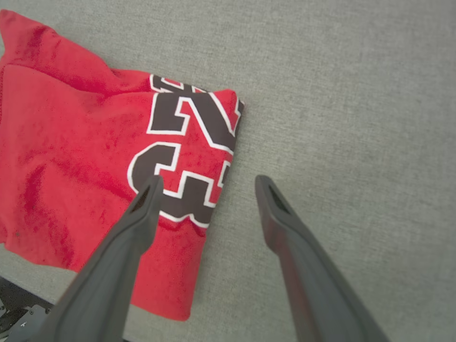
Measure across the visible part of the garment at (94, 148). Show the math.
Physical span ≈ 15.7 cm
Edge pixels: (56, 266), (120, 69)
Span in the image = √((120 - 56)² + (266 - 69)²) = 207 px
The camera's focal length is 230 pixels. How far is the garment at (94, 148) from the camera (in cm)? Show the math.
Distance = focal length · physical span / span in the image = 230 · 15.7 / 207 = 17.4 cm
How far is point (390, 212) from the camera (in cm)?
15.1
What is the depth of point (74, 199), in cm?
16.6
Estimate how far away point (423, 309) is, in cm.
14.2
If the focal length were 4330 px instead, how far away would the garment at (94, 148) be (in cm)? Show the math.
Distance = focal length · physical span / span in the image = 4330 · 15.7 / 207 = 328.4 cm
